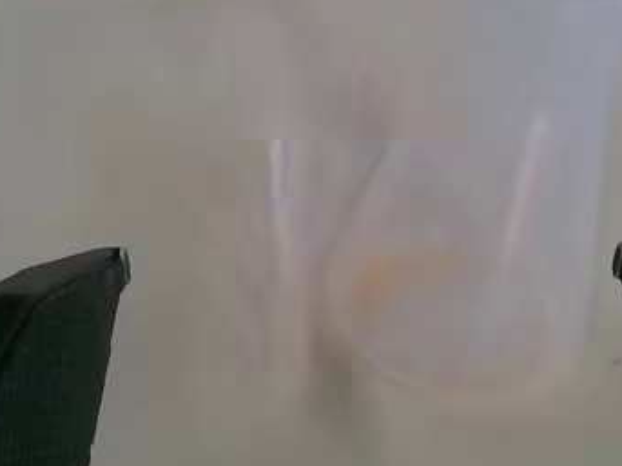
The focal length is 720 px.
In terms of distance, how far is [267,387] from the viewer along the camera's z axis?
22.5 centimetres

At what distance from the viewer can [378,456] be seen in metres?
0.207

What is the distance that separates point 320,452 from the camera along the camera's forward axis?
20.7cm

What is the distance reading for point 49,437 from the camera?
2.91 inches

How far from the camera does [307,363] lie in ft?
0.768

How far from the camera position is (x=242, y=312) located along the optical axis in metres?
0.249
